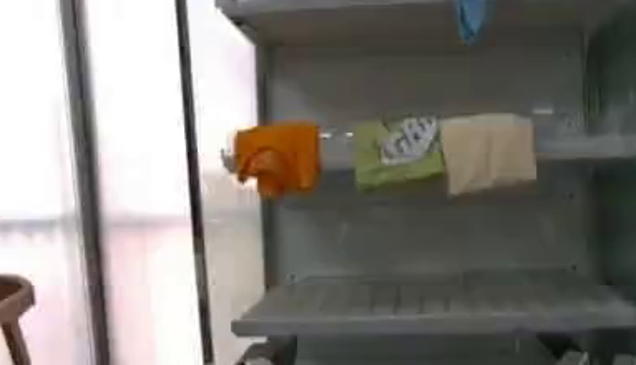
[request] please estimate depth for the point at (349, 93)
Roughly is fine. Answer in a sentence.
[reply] It's 1.6 meters away.
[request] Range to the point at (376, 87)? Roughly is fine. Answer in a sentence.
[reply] It's 1.6 meters away.
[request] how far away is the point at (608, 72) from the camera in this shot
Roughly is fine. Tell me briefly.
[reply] About 1.3 meters.
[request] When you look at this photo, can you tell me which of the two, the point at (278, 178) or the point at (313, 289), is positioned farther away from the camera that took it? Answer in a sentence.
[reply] The more distant is the point at (313, 289).
